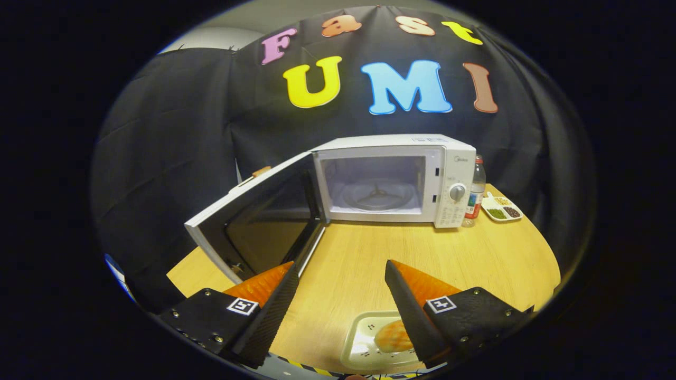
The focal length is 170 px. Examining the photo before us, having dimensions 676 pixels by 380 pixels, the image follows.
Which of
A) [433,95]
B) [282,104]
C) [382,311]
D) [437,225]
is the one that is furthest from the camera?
[282,104]

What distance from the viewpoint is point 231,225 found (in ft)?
0.578

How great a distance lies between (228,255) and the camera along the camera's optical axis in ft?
0.533

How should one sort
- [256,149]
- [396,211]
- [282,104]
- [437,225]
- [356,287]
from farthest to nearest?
1. [256,149]
2. [282,104]
3. [396,211]
4. [437,225]
5. [356,287]

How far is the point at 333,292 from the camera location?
0.286 meters

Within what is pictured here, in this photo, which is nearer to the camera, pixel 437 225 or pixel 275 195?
pixel 275 195

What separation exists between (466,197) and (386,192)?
0.274 m

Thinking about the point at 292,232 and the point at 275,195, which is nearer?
the point at 275,195

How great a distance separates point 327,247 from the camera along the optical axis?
1.371ft

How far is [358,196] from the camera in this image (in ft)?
1.876

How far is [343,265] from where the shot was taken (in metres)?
0.352

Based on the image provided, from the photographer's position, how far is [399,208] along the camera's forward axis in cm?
45.7

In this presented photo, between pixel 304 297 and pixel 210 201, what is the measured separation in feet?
2.799

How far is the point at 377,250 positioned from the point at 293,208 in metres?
0.218

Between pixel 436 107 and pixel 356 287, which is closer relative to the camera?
pixel 356 287

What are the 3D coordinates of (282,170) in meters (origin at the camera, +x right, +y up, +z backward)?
(-0.108, 0.055, -0.296)

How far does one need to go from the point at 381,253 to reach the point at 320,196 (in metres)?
0.232

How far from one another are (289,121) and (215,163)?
0.512 m

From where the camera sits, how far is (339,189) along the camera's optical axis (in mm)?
603

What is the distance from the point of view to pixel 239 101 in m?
0.750

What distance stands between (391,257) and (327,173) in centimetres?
31.4

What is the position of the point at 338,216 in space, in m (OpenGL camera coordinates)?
(-0.013, -0.065, -0.491)

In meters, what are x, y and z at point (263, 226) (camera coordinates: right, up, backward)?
(-0.122, -0.052, -0.242)
